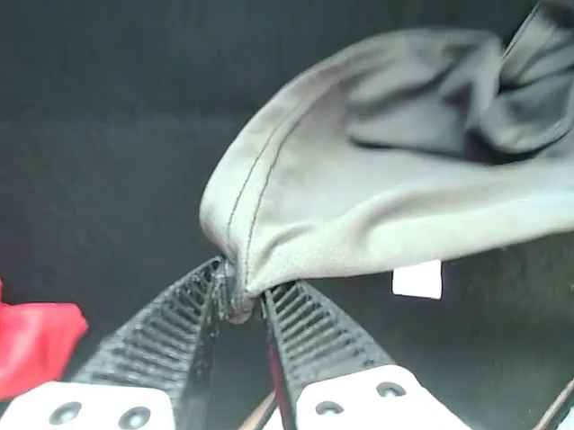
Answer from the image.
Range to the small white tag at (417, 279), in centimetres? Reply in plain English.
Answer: 27.5 centimetres.
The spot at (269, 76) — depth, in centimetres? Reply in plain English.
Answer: It's roughly 30.0 centimetres from the lens.
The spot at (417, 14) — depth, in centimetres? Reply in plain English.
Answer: I'd estimate 28.6 centimetres.
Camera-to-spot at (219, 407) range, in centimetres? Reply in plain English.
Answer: Maybe 30.3 centimetres.
